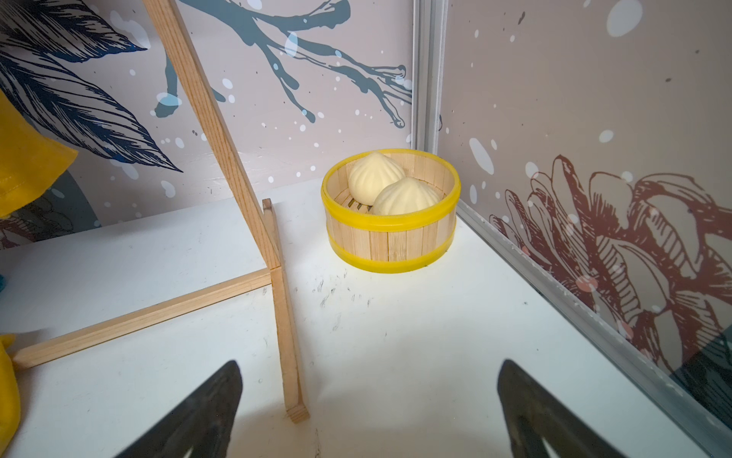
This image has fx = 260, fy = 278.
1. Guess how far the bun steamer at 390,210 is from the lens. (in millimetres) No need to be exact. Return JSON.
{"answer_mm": 264}
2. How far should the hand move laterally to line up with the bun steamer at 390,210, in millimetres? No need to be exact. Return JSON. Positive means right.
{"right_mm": 22}
